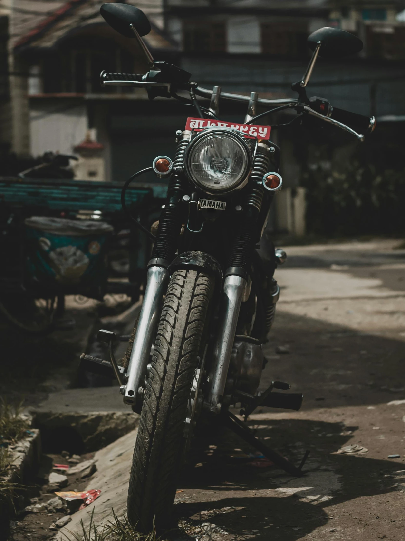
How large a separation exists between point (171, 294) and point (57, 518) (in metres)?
1.85

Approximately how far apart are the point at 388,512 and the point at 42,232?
484 centimetres

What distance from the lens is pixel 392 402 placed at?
7.33 meters

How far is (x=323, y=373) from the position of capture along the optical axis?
29.1 ft

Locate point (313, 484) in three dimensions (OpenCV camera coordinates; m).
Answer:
(0.46, 0.88, 5.28)

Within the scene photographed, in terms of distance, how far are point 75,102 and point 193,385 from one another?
34.0m

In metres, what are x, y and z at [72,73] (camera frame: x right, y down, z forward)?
(-3.98, -6.03, 39.29)

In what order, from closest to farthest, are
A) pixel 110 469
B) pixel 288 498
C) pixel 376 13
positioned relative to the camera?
pixel 288 498 < pixel 110 469 < pixel 376 13

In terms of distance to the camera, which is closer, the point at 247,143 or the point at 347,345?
the point at 247,143

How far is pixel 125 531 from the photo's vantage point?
168 inches

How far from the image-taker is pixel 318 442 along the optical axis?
21.2 ft

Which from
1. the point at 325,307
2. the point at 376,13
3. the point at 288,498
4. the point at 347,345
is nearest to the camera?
the point at 288,498

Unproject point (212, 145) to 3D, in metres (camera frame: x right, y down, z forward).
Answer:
(0.04, -0.47, 4.85)

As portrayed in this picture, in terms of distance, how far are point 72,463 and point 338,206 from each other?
110 feet

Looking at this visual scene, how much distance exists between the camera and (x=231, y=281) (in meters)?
4.78

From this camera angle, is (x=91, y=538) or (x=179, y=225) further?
(x=179, y=225)

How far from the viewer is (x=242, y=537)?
4315 millimetres

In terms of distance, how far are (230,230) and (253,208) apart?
0.65ft

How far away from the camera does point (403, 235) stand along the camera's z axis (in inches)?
1503

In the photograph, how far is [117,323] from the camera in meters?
13.2

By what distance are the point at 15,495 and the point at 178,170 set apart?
1712 mm

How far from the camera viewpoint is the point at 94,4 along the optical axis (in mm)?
38642

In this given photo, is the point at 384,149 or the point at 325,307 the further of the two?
the point at 384,149
